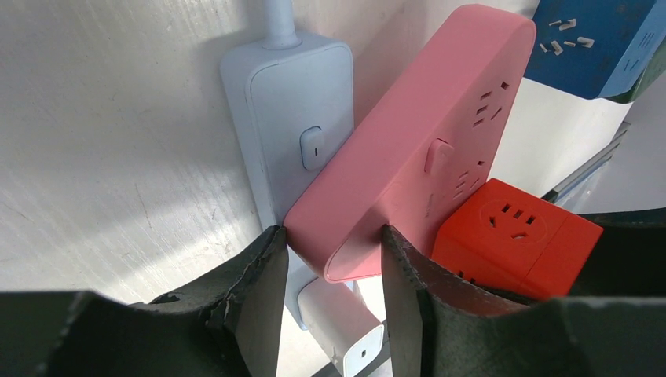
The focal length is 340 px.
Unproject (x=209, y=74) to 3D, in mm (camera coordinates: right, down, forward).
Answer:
(-43, -39, 114)

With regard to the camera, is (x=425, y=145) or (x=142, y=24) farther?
(x=425, y=145)

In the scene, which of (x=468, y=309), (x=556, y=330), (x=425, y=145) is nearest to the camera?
(x=556, y=330)

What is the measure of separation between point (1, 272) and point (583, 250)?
9.12 inches

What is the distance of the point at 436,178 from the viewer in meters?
0.147

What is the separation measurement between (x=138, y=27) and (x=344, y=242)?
0.094 meters

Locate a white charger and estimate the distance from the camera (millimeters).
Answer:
[349, 334], 174 millimeters

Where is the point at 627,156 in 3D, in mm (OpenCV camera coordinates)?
(551, -66, 639)

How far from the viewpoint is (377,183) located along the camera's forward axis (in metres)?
0.127

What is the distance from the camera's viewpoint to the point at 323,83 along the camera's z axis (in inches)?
4.65

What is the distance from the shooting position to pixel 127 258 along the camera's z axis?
0.139m

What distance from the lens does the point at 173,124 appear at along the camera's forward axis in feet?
0.385

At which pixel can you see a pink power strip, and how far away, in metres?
(408, 149), 0.126 metres

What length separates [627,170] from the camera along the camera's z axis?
648mm

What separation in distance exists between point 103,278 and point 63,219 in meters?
0.035

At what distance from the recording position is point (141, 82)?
0.343 ft

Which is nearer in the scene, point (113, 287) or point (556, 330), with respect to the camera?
point (556, 330)

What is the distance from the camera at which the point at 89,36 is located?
91 mm

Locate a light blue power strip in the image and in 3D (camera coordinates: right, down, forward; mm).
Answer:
(287, 118), at (-17, -25, 117)
